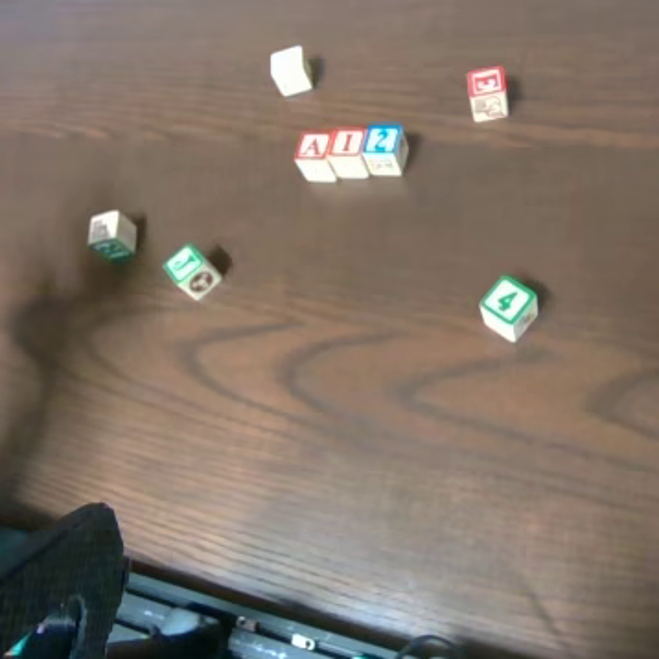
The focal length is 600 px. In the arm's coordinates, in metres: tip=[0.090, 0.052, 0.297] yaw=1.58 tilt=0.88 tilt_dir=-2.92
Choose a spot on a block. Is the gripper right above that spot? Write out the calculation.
Block: pixel (508, 306)
Going straight down, the gripper lands at: (530, 588)
Gap right in the image ≈ 0.002 m
Gap up in the image ≈ 0.178 m
Image right, in the arm's axes = (cos(yaw), sin(yaw)) = (cos(1.58), sin(1.58)) = (-0.009, 1.000)
Image up, in the arm's axes = (-sin(yaw), cos(yaw)) = (-1.000, -0.009)
Move = gap right · image right + gap up · image up = 0.002 · (-0.009, 1.000) + 0.178 · (-1.000, -0.009) = (-0.178, 0.000) m
Goal = tip + move = (0.090, 0.052) + (-0.178, 0.000) = (-0.088, 0.052) m
Distance to move = √((-0.178)² + 0.000²) = 0.178 m
Lined up (within 0.02 m)? 0.178 ≥ 0.02, so no
